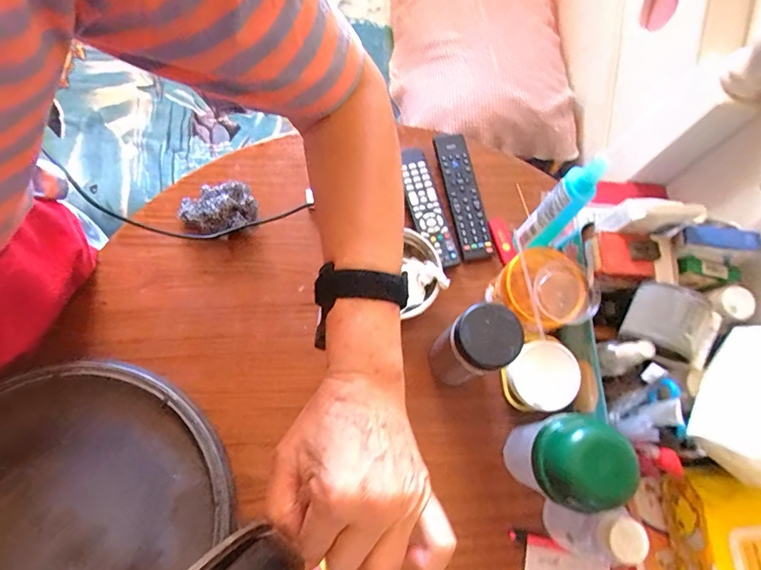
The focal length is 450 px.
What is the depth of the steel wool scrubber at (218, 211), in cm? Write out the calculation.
Edge pixels: (178, 217), (253, 196)
True size across the view ≈ 10.7 cm
Size in the image = √((253 − 178)² + (217 − 196)²) = 78 px
Distance = focal length × true size / size in the image = 450 × 10.7 / 78 = 61.7 cm
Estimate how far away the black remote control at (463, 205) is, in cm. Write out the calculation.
Edge pixels: (446, 133), (479, 260)
True size across the view ≈ 19.0 cm
Size in the image = √((479 − 446)² + (260 − 133)²) = 131 px
Distance = focal length × true size / size in the image = 450 × 19.0 / 131 = 65.3 cm
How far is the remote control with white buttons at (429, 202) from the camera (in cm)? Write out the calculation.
Edge pixels: (405, 148), (445, 268)
True size across the view ≈ 18.0 cm
Size in the image = √((445 − 405)² + (268 − 148)²) = 126 px
Distance = focal length × true size / size in the image = 450 × 18.0 / 126 = 64.3 cm
